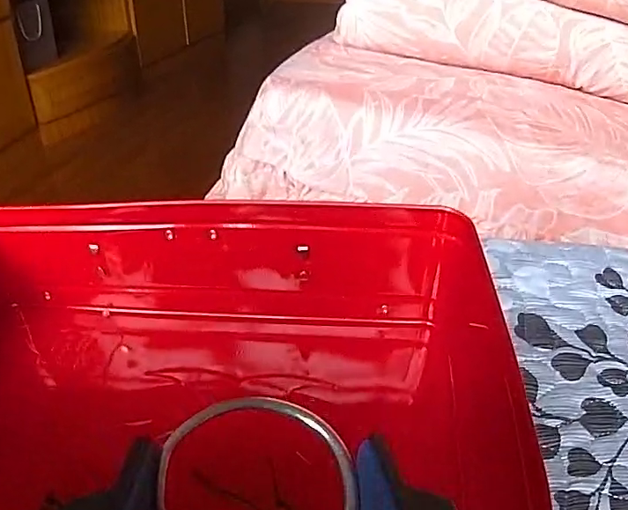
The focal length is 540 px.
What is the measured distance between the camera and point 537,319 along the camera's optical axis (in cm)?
27.1

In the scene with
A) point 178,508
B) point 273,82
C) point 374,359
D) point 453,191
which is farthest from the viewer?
point 273,82

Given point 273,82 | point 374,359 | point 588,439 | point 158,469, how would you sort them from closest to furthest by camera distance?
point 158,469 < point 588,439 < point 374,359 < point 273,82

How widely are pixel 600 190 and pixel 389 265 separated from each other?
47.4 centimetres

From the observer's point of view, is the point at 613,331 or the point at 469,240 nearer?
the point at 469,240

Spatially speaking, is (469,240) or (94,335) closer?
(469,240)

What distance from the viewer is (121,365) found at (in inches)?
9.60

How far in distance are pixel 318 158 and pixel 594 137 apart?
0.370 m

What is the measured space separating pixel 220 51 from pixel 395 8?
1988mm

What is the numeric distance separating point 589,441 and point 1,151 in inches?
70.58

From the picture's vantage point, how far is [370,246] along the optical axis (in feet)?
0.785

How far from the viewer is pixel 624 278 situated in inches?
11.85

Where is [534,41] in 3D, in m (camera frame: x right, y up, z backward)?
(0.332, 0.322, -0.719)

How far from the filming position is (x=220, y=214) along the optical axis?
0.237 metres

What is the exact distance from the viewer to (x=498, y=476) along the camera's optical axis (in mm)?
150

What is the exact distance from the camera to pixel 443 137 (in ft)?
2.105

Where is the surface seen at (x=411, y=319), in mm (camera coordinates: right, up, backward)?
(48, -31, -260)

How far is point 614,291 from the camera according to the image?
0.290m

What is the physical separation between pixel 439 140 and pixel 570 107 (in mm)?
235

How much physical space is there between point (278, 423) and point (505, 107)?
1.979 feet

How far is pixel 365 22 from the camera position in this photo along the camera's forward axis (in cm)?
80.9

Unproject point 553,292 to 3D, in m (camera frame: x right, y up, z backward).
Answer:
(0.138, -0.019, -0.289)
